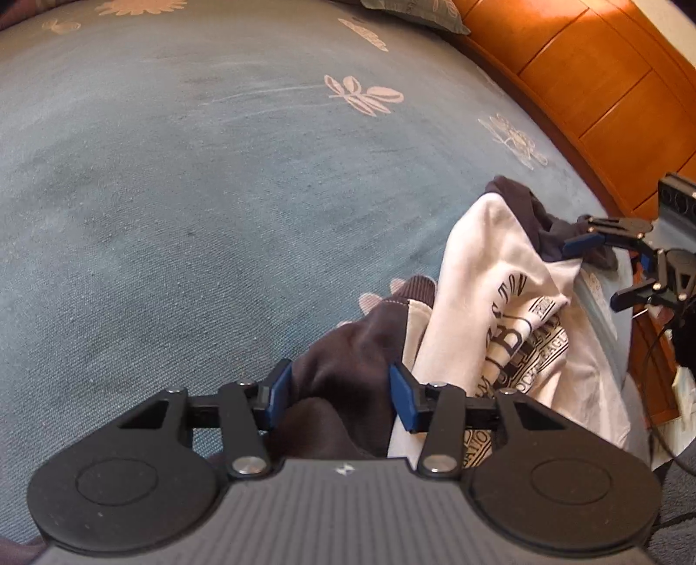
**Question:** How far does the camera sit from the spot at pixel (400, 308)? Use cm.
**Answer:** 17.2 cm

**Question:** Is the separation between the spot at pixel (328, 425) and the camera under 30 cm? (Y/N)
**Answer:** Y

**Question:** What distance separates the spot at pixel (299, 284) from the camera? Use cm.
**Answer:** 18.2 cm

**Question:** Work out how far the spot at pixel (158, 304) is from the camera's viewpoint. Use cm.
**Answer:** 13.9 cm

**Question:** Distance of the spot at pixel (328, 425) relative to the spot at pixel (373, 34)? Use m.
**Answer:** 0.655 m

